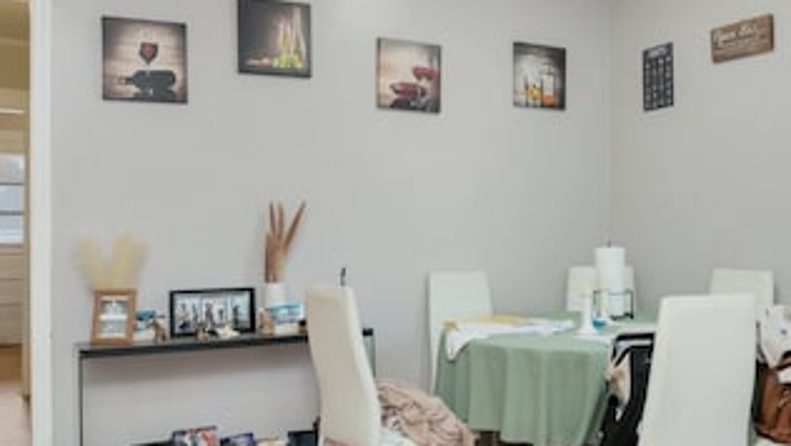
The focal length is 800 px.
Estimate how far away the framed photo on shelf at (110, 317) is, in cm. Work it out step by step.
Opposite edges: (113, 289), (113, 345)
Physical size: about 20.7 cm
Apparent size = 345 - 289 = 56 px
Distance from the camera = focal length * physical size / apparent size = 800 * 20.7 / 56 = 295.7 cm
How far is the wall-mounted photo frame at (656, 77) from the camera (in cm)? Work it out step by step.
Opposite edges: (657, 44), (658, 110)
Physical size: about 33.1 cm
Apparent size = sqrt((658 - 657)^2 + (110 - 44)^2) = 66 px
Distance from the camera = focal length * physical size / apparent size = 800 * 33.1 / 66 = 401.2 cm
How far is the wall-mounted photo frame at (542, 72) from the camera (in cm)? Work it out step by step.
Opposite edges: (539, 44), (539, 109)
Physical size: about 33.6 cm
Apparent size = 109 - 44 = 65 px
Distance from the camera = focal length * physical size / apparent size = 800 * 33.6 / 65 = 413.5 cm
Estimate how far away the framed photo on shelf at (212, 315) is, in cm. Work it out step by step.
Opposite edges: (168, 314), (256, 309)
Physical size: about 36.0 cm
Apparent size = sqrt((256 - 168)^2 + (314 - 309)^2) = 88 px
Distance from the camera = focal length * physical size / apparent size = 800 * 36.0 / 88 = 327.3 cm
